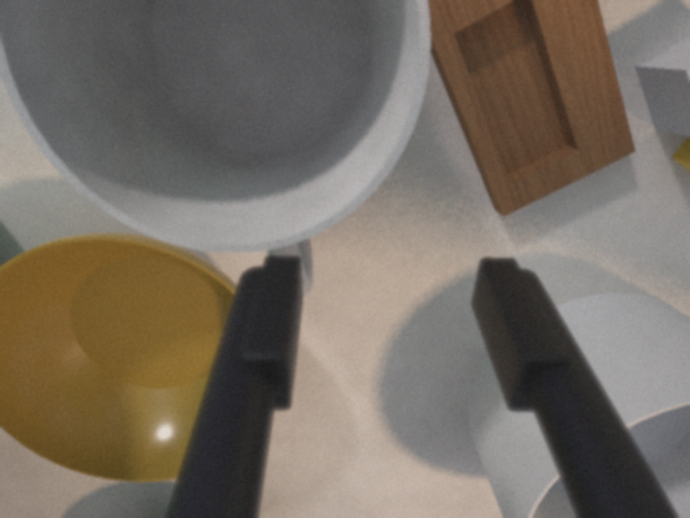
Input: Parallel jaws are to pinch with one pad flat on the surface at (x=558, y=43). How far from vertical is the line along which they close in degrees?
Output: 0
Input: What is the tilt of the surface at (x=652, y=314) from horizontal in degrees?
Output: 89
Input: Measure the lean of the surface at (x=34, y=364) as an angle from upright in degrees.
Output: 39
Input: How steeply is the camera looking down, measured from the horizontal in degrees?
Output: 65
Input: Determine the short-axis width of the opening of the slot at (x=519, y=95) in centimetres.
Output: 3.3
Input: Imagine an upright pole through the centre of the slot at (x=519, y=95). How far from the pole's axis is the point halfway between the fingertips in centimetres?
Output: 7.9
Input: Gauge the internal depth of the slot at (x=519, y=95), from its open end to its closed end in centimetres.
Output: 1.0
